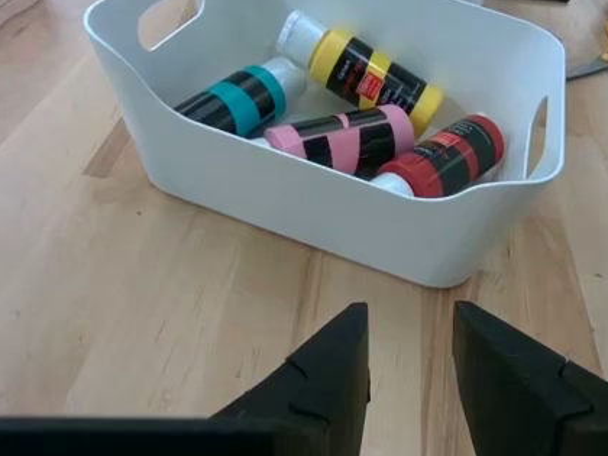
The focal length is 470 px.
Input: From the camera's view, is the white bin at (478, 51) to the right of my hand?
Output: Yes
Input: As seen in the frame, should the pink-purple bottle at (349, 141) be carried up or down to reach the white bin at (478, 51)?
Output: Up
Input: To reach the white bin at (478, 51), which way would the pink-purple bottle at (349, 141) need to slide across the image, right or left?
Output: Right
